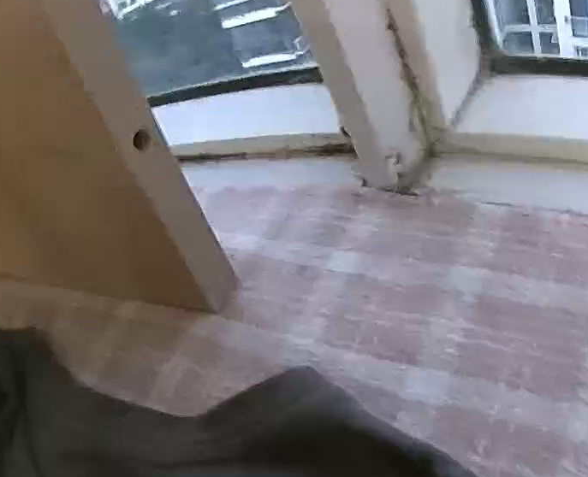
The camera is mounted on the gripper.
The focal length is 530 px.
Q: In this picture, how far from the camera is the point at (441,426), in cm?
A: 14.8 cm
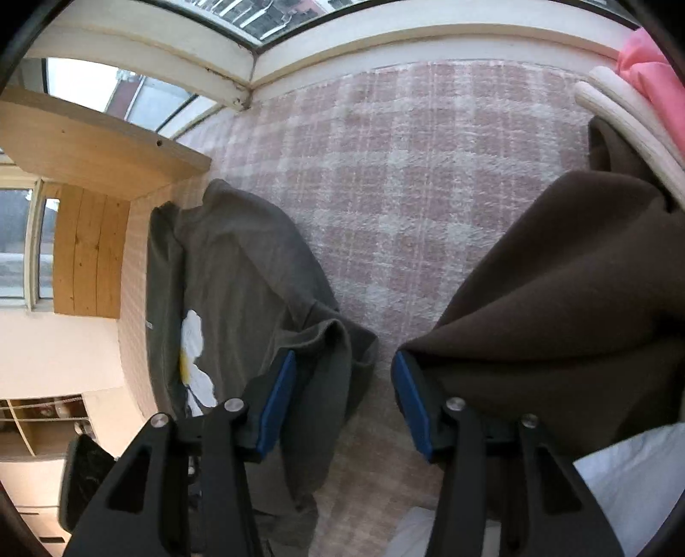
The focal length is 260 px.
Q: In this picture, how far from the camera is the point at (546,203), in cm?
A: 8.2 cm
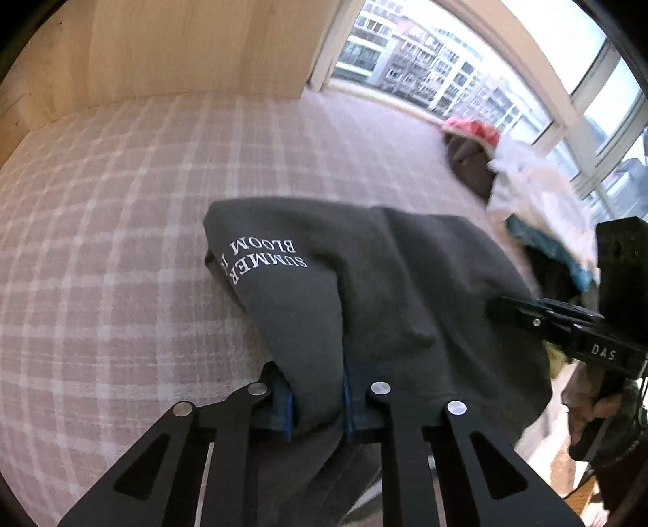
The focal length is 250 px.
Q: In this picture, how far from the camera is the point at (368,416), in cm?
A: 6.6 cm
